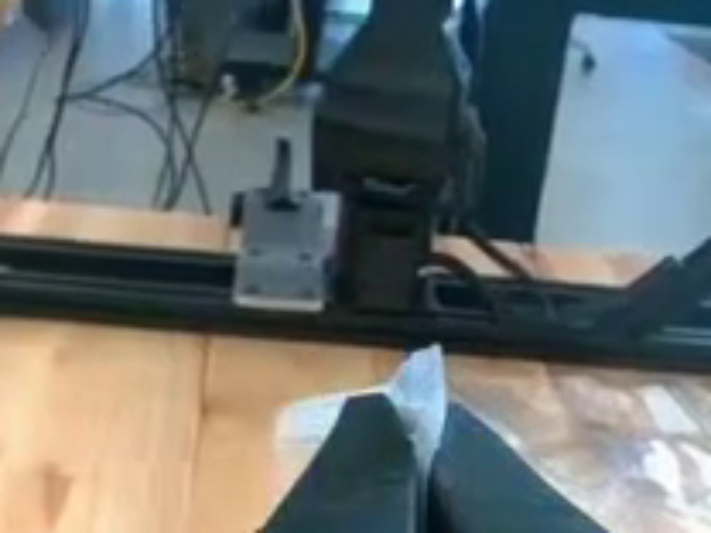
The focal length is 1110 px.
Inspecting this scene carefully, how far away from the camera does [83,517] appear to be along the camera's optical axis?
0.457 meters

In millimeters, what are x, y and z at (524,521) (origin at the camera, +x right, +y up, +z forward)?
(12, -18, 79)

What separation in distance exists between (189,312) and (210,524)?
18.2 centimetres

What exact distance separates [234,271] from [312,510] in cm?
59.7

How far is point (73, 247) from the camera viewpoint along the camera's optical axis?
0.670m

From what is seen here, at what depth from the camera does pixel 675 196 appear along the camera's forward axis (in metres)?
3.162

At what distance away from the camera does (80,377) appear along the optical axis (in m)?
0.564

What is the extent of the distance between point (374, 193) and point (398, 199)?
1.4 centimetres

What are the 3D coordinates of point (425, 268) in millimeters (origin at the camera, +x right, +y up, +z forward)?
(41, -1, 670)

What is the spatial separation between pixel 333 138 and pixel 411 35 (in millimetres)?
67

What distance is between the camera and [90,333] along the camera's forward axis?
60.9cm

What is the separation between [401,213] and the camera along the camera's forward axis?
2.003ft

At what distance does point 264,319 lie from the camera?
0.628 m

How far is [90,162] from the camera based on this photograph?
2943 mm

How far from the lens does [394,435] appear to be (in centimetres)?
9.5

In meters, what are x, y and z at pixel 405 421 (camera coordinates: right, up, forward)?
(0.004, -0.014, 0.100)
